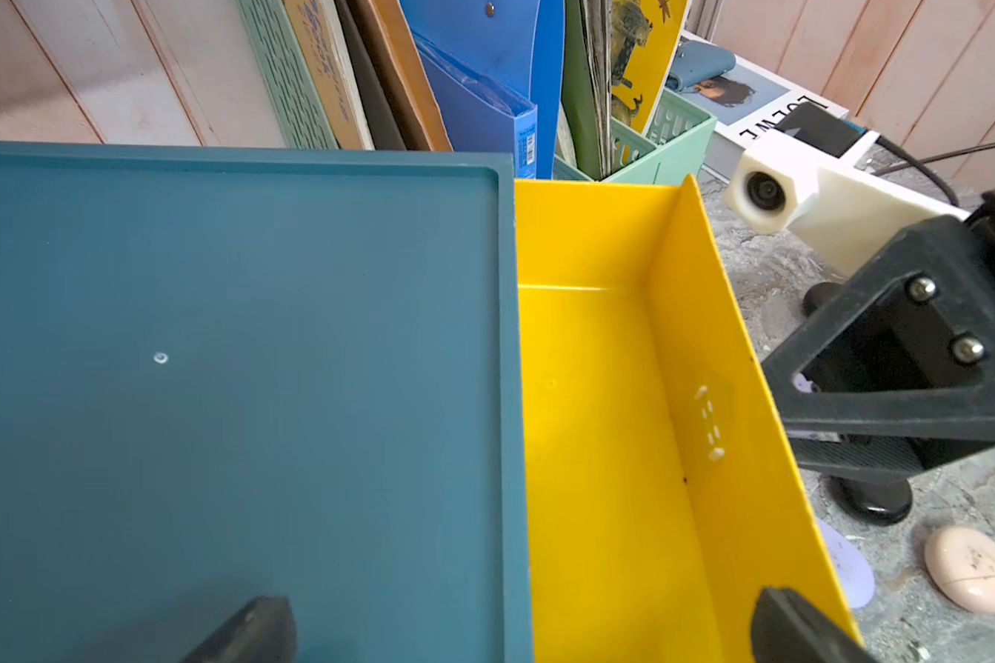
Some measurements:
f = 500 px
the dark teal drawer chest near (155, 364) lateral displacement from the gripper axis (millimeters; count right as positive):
-103
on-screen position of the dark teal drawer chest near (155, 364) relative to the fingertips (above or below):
above
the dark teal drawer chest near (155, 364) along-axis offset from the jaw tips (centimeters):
5.8
